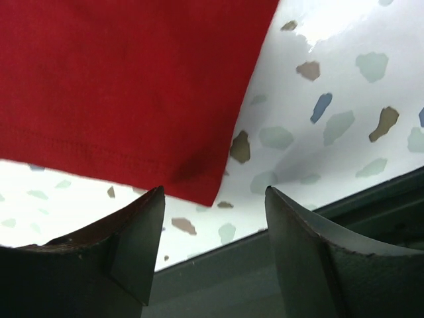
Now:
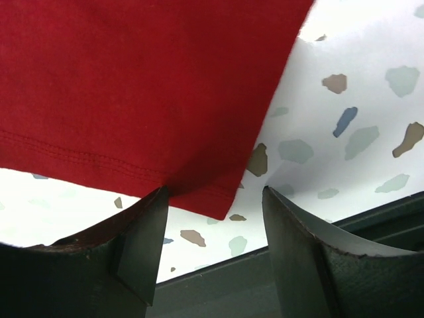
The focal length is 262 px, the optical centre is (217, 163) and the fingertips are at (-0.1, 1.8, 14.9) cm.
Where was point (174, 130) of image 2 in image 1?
[161, 120]
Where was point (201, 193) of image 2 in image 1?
[189, 181]
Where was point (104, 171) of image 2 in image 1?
[96, 161]
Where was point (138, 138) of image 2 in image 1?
[128, 129]
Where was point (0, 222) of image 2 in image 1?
[0, 214]
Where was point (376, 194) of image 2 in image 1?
[357, 179]
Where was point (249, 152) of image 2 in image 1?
[230, 141]
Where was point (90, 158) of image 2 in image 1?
[82, 148]
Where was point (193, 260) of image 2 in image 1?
[185, 248]
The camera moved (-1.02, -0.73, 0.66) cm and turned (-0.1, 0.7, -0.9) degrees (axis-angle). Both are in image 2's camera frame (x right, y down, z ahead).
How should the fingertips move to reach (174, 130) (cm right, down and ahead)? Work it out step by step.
Same point in image 1: (161, 120)
Lens distortion: small
Without the rotation = (161, 120) rotated by (0.1, -0.7, 0.9) degrees = (158, 119)
Shift in x = 158 − 174 = -16 px
Pixels from centre = 158 − 217 = -59 px
Depth = (focal length × move right − pixels from centre × move ahead) / shift = (262 × (-1.02) − (-59) × 0.66) / (-16) = (-267.24 − (-38.94)) / (-16) = -228.3 / (-16) = 14.3 cm
Right of the camera = (x − centre x) × depth / focal length = (174 − 217) × 14.3 / 262 = -2.3 cm
Down from the camera = (y − centre y) × depth / focal length = (130 − 163) × 14.3 / 262 = -1.8 cm
From the fingertips = (right, down, depth) − fingertips = (-2.3, -1.8, 14.3) − (-0.1, 1.8, 14.9) = (-2.2, -3.6, -0.6) cm
Would the fingertips close on that exact spot? no
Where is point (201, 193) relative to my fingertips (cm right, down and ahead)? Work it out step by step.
Same point in image 1: (189, 181)
Lens distortion: small
Without the rotation = (189, 181) rotated by (0.1, -0.7, 0.9) degrees = (185, 180)
Shift in x = 185 − 201 = -16 px
Pixels from centre = 185 − 217 = -32 px
Depth = (focal length × move right − pixels from centre × move ahead) / shift = (262 × (-1.02) − (-32) × 0.66) / (-16) = (-267.24 − (-21.12)) / (-16) = -246.12 / (-16) = 15.4 cm
Right of the camera = (x − centre x) × depth / focal length = (201 − 217) × 15.4 / 262 = -0.9 cm
Down from the camera = (y − centre y) × depth / focal length = (193 − 163) × 15.4 / 262 = 1.8 cm
From the fingertips = (right, down, depth) − fingertips = (-0.9, 1.8, 15.4) − (-0.1, 1.8, 14.9) = (-0.8, 0.0, 0.5) cm
Would the fingertips close on that exact spot? yes
